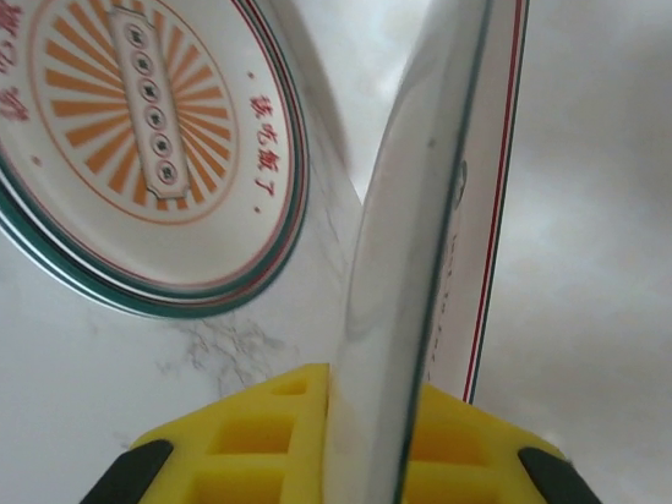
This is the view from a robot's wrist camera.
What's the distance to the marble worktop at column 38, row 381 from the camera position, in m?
Roughly 0.18 metres
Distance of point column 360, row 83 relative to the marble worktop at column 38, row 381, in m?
Roughly 0.29 metres
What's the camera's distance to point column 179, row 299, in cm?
Roughly 20 centimetres
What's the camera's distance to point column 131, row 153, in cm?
Roughly 20 centimetres
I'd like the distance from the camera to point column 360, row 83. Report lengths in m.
Roughly 0.37 metres
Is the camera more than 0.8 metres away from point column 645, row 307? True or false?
False
